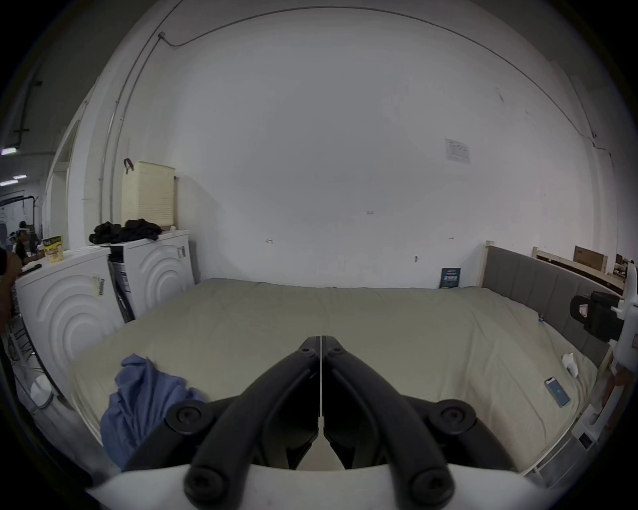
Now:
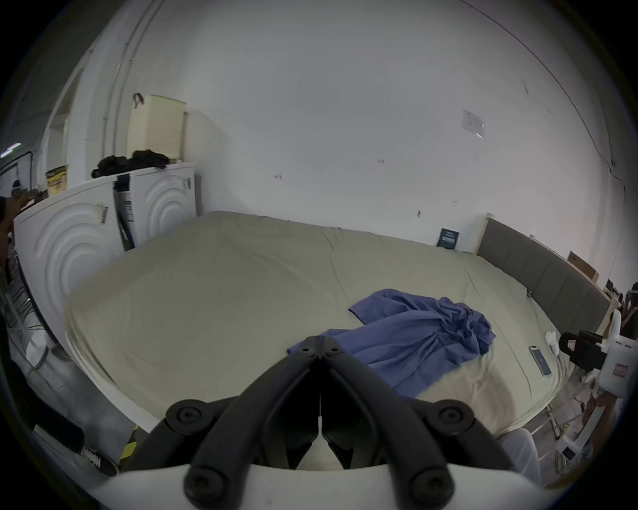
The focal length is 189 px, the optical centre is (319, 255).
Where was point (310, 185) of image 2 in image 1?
[302, 246]
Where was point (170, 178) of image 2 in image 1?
[164, 248]
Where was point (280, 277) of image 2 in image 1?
[270, 358]
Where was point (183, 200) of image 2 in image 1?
[179, 268]
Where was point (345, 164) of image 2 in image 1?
[334, 222]
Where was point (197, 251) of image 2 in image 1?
[191, 328]
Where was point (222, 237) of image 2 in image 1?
[216, 311]
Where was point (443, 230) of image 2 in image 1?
[443, 270]
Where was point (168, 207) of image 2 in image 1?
[165, 277]
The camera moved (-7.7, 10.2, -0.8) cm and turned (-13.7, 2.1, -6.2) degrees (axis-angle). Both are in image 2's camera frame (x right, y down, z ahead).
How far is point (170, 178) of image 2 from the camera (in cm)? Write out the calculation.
In image 1: (164, 248)
Lens distortion: too large to triangulate
Depth by eye ~ 82.0 cm
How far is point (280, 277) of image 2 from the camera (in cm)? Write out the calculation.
In image 1: (270, 358)
Lens distortion: too large to triangulate
Depth by eye ~ 58.4 cm
